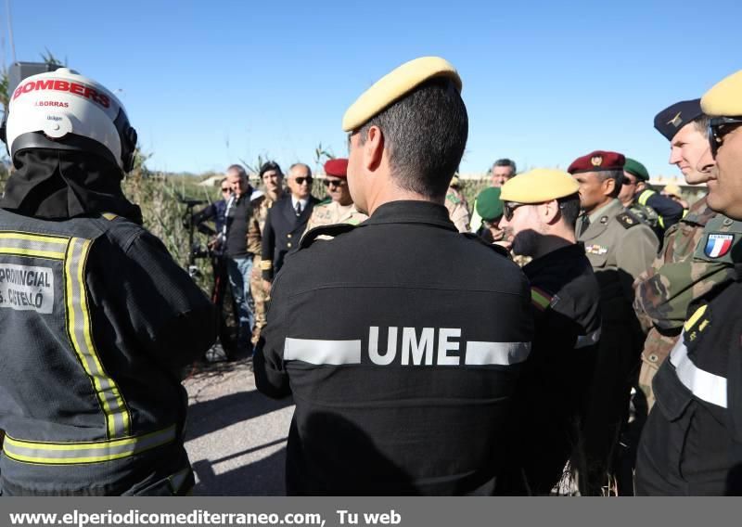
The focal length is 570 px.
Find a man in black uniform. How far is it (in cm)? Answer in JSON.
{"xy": [396, 313], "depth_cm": 123.8}
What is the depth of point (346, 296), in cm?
124.1
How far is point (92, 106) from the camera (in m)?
1.513
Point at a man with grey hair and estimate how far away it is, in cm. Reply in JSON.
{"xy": [238, 251], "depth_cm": 484.0}
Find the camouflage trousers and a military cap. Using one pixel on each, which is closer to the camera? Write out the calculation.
Camouflage trousers: at (258, 299), depth ≈ 465.1 cm
Military cap: at (397, 88), depth ≈ 133.0 cm
Depths: 133.0 < 465.1
Closer: military cap
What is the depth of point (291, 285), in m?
1.284
